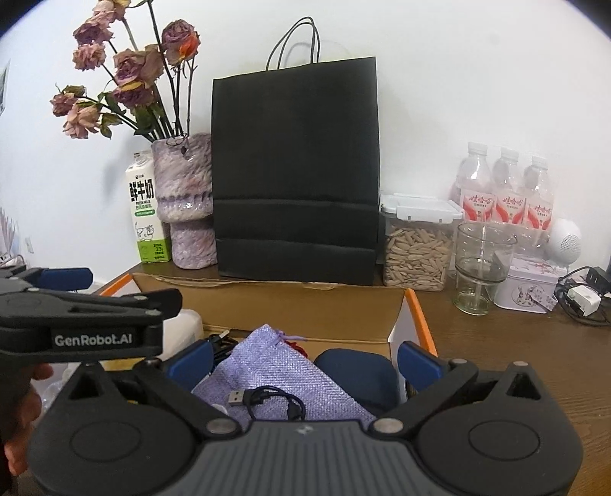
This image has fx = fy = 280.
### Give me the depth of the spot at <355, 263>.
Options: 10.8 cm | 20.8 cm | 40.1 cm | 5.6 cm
40.1 cm

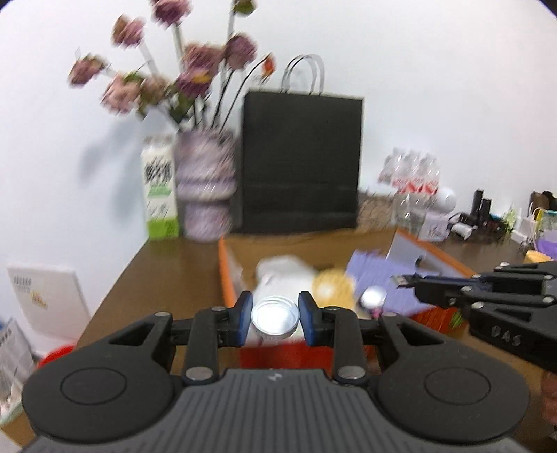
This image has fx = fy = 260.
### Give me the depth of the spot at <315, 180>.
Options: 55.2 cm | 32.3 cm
55.2 cm

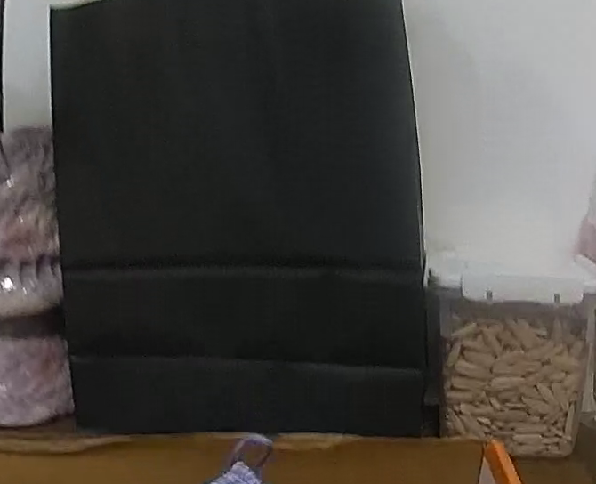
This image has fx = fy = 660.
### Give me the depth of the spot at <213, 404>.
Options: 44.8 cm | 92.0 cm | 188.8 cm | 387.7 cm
44.8 cm

